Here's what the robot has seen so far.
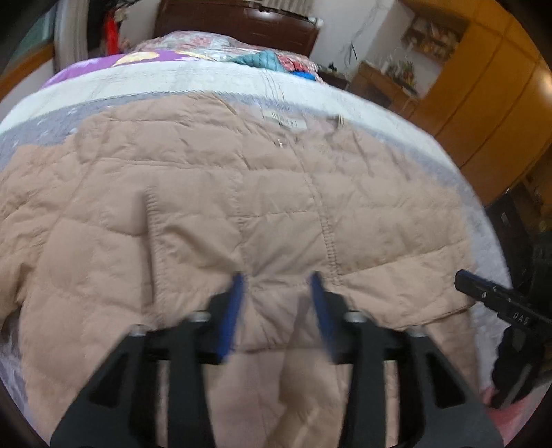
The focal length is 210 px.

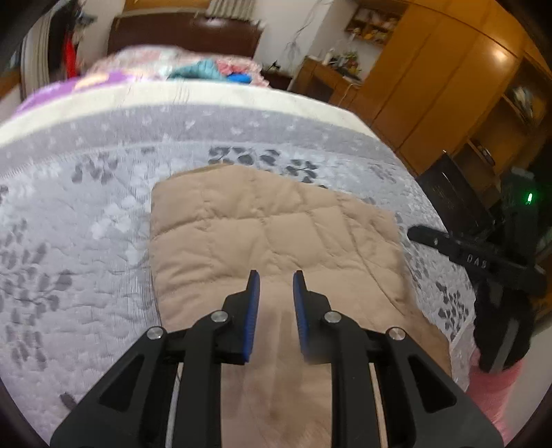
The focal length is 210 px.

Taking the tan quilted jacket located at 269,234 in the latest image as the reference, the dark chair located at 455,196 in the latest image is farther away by 0.617m.
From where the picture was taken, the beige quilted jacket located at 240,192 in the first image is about 0.183m away.
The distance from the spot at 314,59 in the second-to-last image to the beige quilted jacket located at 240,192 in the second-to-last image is 2.766m.
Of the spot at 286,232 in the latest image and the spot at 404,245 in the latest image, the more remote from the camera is the spot at 404,245 in the latest image.
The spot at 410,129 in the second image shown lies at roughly 1.330m from the camera.
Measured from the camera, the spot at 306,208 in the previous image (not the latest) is 0.193m away.
